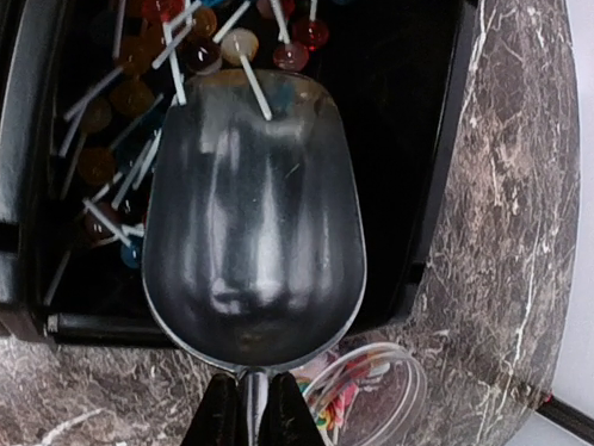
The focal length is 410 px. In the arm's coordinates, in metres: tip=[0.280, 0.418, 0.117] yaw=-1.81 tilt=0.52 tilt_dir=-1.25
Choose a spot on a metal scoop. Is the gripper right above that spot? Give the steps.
Metal scoop: pixel (254, 268)
Spot straight below the gripper: (156, 259)
Gap right in the picture ≈ 0.008 m
Gap up in the picture ≈ 0.028 m, after correcting for the viewing angle (in raw pixels, the point is below the landing spot)
Picture right, in the arm's axes = (cos(yaw), sin(yaw)) = (cos(-1.81), sin(-1.81)) = (-0.237, -0.972)
Picture up, in the arm's axes = (-sin(yaw), cos(yaw)) = (0.972, -0.237)
Move = gap right × picture right + gap up × picture up = 0.008 × (-0.237, -0.972) + 0.028 × (0.972, -0.237) = (0.025, -0.014) m
Target = tip + move = (0.280, 0.418) + (0.025, -0.014) = (0.305, 0.404) m
Length of the move = √(0.025² + (-0.014)²) = 0.029 m
Lined up (within 0.02 m)? 0.029 ≥ 0.02, so no
